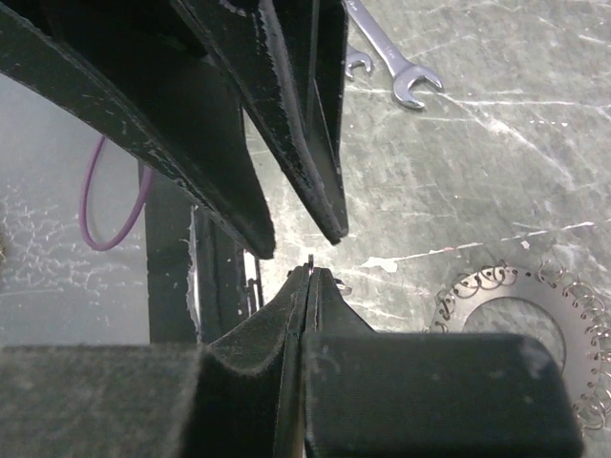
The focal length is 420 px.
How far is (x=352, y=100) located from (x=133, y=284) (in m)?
0.305

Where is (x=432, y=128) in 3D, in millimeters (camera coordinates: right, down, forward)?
(131, -103, 417)

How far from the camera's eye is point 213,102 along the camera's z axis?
0.141 meters

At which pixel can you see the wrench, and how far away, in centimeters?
[402,73], 43.3 centimeters

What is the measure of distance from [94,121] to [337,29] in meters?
0.080

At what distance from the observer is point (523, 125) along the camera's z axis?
39.6 centimetres

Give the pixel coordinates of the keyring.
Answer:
(513, 285)

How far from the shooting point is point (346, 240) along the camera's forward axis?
40.9 centimetres

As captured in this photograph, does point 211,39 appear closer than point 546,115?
Yes

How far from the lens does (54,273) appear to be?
47.3 centimetres

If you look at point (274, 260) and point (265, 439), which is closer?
point (265, 439)

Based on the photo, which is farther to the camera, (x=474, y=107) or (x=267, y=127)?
(x=474, y=107)

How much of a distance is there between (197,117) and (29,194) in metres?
0.482

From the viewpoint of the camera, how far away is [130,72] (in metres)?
0.109

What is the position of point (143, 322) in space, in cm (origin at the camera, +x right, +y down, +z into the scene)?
(-16.5, 9.5, 43.3)

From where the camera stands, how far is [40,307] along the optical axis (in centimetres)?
46.7

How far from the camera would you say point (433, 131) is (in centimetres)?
41.6

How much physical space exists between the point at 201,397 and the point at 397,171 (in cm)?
39.9

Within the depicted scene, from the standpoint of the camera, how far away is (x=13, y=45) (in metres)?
0.094
